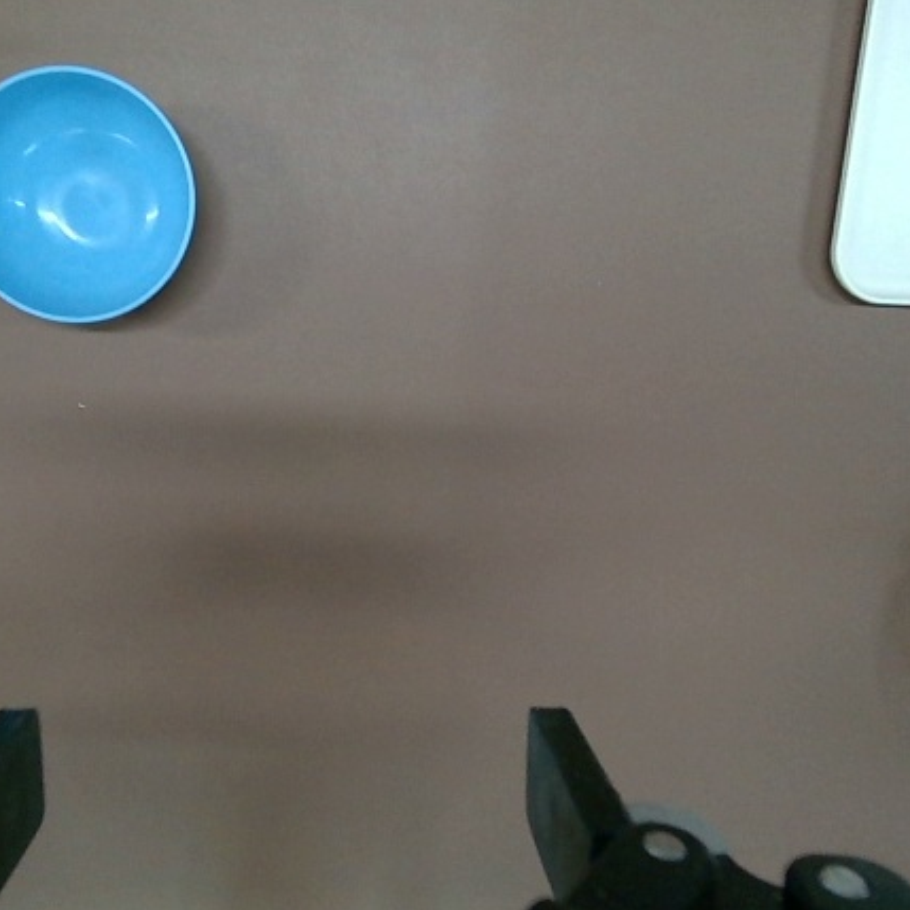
L/R of the blue bowl at [71, 187] w.r.t. gripper	left
TCP to the blue bowl at [71, 187] along tool axis	33.0 centimetres
